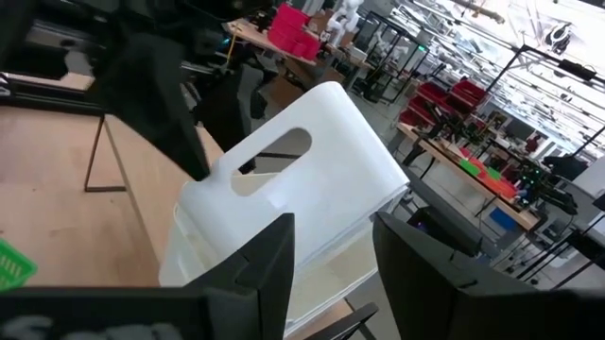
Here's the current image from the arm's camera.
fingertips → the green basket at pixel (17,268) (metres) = 0.38
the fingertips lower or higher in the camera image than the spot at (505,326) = higher
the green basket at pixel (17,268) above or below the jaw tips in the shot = below
